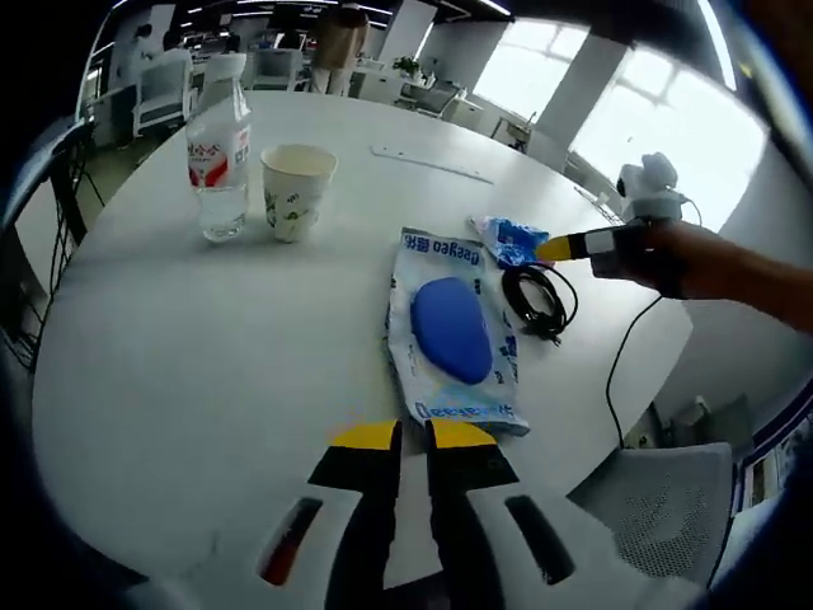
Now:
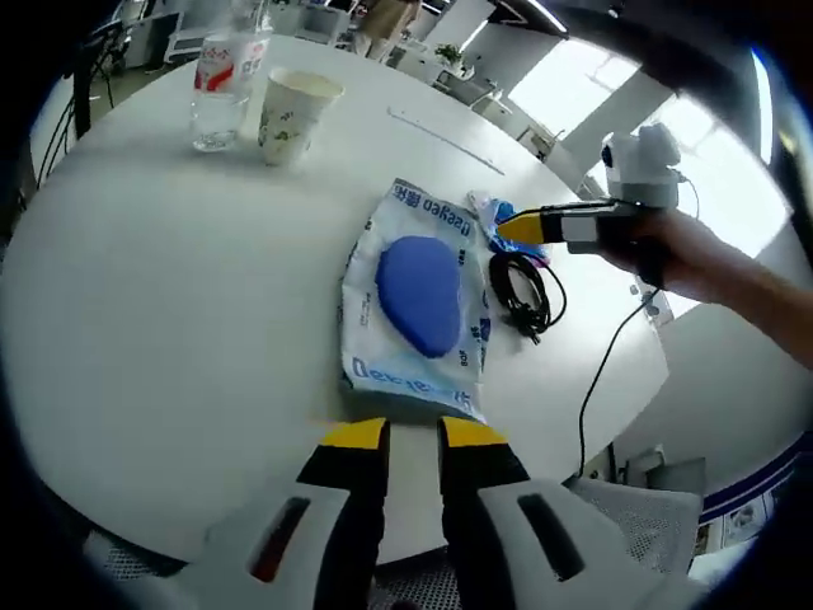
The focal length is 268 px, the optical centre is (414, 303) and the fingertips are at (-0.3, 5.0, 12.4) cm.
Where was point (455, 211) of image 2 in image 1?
[462, 245]
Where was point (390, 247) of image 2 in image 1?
[416, 297]
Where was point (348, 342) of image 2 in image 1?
[407, 392]
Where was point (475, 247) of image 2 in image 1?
[487, 272]
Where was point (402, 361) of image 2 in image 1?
[451, 394]
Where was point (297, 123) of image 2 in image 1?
[304, 203]
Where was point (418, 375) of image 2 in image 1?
[467, 402]
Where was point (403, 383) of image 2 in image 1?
[457, 412]
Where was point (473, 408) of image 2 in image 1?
[516, 417]
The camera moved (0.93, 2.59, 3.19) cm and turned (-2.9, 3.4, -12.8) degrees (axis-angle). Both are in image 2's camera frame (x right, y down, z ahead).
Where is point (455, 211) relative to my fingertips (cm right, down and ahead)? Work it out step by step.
In image 1: (462, 245)
Lens distortion: too large to triangulate
Estimated depth ≈ 26.2 cm
Right of the camera ≈ 4.2 cm
Down from the camera ≈ -9.4 cm
From the fingertips = (right, down, depth) - fingertips = (4.2, -9.4, 26.2) - (-0.3, 5.0, 12.4) = (4.5, -14.4, 13.8) cm
Would closing now pinch that exact spot? no
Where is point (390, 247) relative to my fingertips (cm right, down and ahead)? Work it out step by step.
In image 1: (416, 297)
Lens distortion: small
With the camera's turn undone = (416, 297) rotated by (2.9, -3.4, 12.8) degrees = (403, 282)
Parallax in y = 282 - 247 = 35 px
Pixels from centre = 282 - 303 = -21 px
Depth = (focal length · move down - pixels from centre · move ahead) / parallax = (268 · 2.59 - (-21) · 3.19) / 35 = (694.12 - (-66.99)) / 35 = 761.11 / 35 = 21.7 cm
Right of the camera = (x - centre x) · depth / focal length = (390 - 414) · 21.7 / 268 = -1.9 cm
Down from the camera = (y - centre y) · depth / focal length = (247 - 303) · 21.7 / 268 = -4.5 cm
From the fingertips = (right, down, depth) - fingertips = (-1.9, -4.5, 21.7) - (-0.3, 5.0, 12.4) = (-1.6, -9.5, 9.3) cm
Would closing now pinch that exact spot? no
